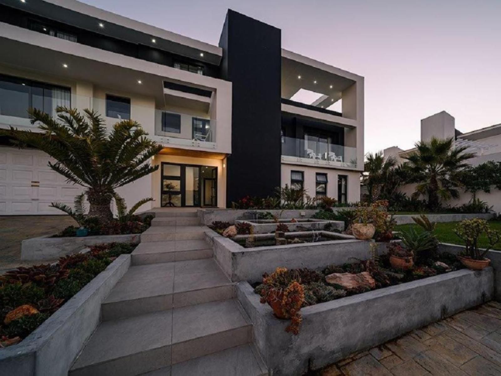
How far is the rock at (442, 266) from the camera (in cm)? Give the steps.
Edges: (434, 263), (451, 269)
True span ≈ 36.9 cm
Apparent span = √((451 − 434)² + (269 − 263)²) = 18 px
Focal length ≈ 190 px
Distance = focal length × true span ÷ apparent span = 190 × 36.9 ÷ 18 = 389.5 cm
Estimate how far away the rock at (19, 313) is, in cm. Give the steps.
Edges: (4, 321), (37, 309)
True span ≈ 34.0 cm
Apparent span = √((37 − 4)² + (321 − 309)²) = 35 px
Distance = focal length × true span ÷ apparent span = 190 × 34.0 ÷ 35 = 184.6 cm
